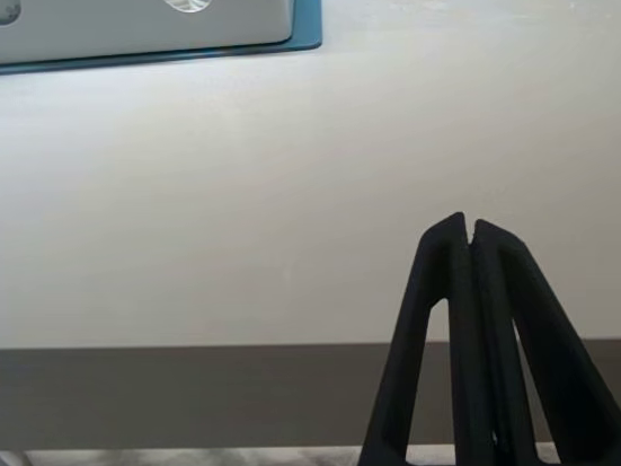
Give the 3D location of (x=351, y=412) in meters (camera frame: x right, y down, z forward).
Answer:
(0.021, 0.094, 0.382)

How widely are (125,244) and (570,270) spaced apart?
24.1 cm

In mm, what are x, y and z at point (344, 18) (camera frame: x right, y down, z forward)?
(29, -173, 610)

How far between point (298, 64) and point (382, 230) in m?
0.202

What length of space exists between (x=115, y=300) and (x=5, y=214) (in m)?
0.112

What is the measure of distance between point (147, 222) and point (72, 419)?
0.375 ft

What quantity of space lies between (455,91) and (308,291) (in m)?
0.208

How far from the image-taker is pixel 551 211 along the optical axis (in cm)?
40.3

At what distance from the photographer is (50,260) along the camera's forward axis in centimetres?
42.1

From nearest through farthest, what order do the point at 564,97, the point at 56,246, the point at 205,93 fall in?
the point at 56,246 < the point at 564,97 < the point at 205,93

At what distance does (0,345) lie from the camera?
0.378 metres

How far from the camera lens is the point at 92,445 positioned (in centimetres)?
43.2

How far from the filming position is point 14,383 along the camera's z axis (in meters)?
0.394

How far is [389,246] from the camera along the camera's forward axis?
1.298 feet

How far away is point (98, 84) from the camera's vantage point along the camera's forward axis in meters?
0.565

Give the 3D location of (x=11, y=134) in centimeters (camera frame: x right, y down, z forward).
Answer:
(-19.6, -6.4, 52.5)

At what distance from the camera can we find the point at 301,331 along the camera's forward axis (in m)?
0.358

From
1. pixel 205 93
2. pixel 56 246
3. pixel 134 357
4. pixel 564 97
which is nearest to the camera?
pixel 134 357

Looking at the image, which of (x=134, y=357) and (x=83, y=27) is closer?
(x=134, y=357)

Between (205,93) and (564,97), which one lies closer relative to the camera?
(564,97)

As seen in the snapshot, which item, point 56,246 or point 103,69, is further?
point 103,69

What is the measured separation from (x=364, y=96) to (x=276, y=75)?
73mm

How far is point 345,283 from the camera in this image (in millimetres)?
379
